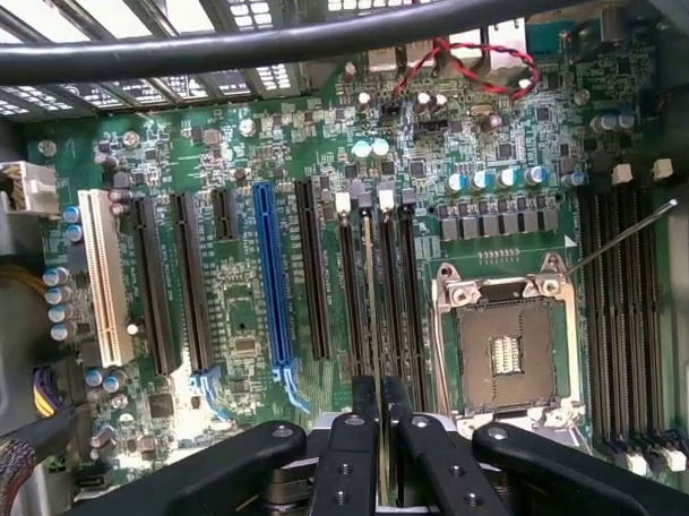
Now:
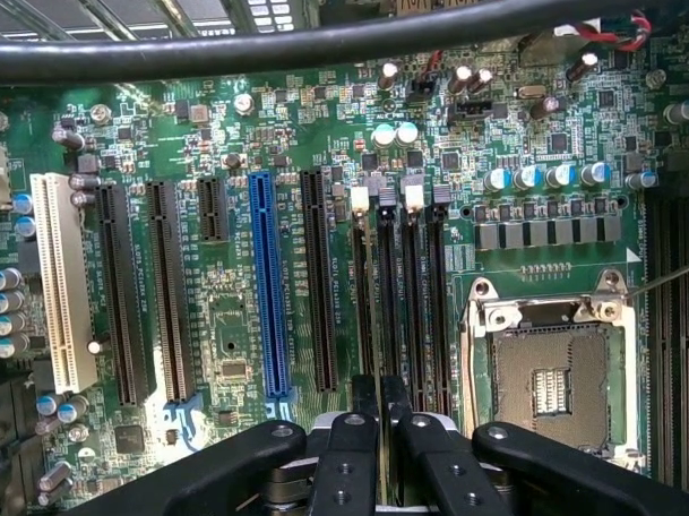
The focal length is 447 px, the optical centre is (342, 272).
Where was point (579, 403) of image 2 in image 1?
[530, 364]
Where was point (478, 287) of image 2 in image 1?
[443, 271]
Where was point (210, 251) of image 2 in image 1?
[223, 248]
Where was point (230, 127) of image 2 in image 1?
[236, 146]
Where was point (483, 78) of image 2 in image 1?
[440, 102]
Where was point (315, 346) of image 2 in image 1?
[311, 324]
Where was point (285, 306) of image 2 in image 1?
[286, 291]
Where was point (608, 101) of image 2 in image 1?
[544, 115]
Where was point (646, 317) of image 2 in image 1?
[583, 291]
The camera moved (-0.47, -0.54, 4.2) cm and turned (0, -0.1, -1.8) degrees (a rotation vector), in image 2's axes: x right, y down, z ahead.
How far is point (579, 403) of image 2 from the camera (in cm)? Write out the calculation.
Match in image 1: (530, 364)
Lens distortion: small
Corrected for the turn = (530, 364) rotated by (0, 0.1, 1.8) degrees = (528, 370)
Disparity in x = 528 − 579 = -51 px
Pixels from centre = 528 − 342 = 186 px
Depth = (focal length × move right − pixels from centre × move ahead) ÷ disparity = (447 × (-0.47) − 186 × 4.2) ÷ (-51) = (-210.09 − 781.2) ÷ (-51) = -991.29 ÷ (-51) = 19.4 cm
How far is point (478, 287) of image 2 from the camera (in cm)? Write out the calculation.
Match in image 1: (443, 271)
Lens distortion: small
Corrected for the turn = (443, 271) rotated by (0, 0.1, 1.8) degrees = (444, 274)
Disparity in x = 444 − 478 = -34 px
Pixels from centre = 444 − 342 = 102 px
Depth = (focal length × move right − pixels from centre × move ahead) ÷ disparity = (447 × (-0.47) − 102 × 4.2) ÷ (-34) = (-210.09 − 428.4) ÷ (-34) = -638.49 ÷ (-34) = 18.8 cm
